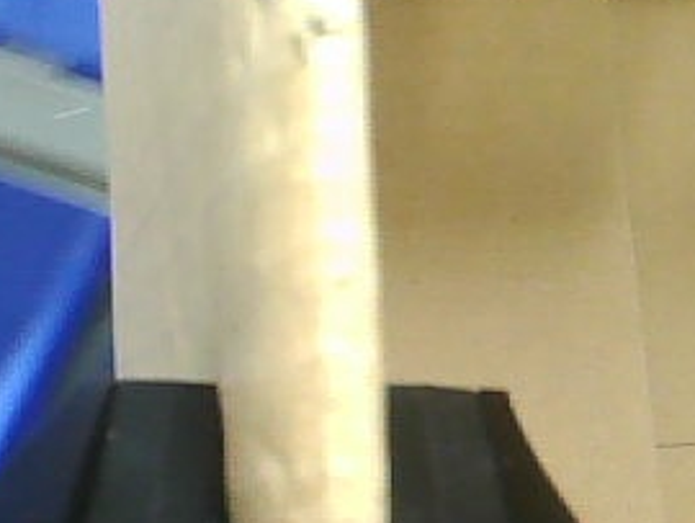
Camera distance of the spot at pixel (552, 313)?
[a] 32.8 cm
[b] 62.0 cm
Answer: a
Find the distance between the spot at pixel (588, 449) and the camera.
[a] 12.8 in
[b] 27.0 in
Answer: a
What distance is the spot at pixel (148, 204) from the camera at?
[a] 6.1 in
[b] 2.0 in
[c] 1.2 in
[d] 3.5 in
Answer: a
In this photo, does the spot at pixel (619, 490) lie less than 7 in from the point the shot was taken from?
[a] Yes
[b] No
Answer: b
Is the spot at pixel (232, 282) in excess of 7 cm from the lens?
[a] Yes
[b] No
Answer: a
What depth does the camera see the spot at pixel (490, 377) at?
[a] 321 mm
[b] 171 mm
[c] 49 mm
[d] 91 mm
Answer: a
